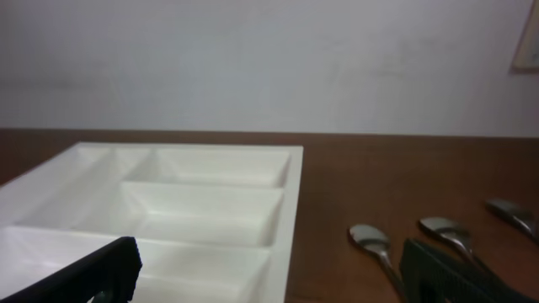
1. Which sideways direction should the gripper take to line up with the white plastic five-compartment cutlery tray at (x=200, y=199)?
left
2. In the frame, is the metal spoon at (x=369, y=239) right or left of the jaws?
right
3. Would the fingertips move past the metal spoon at (x=369, y=239) with the gripper advancing 10 centimetres?
no
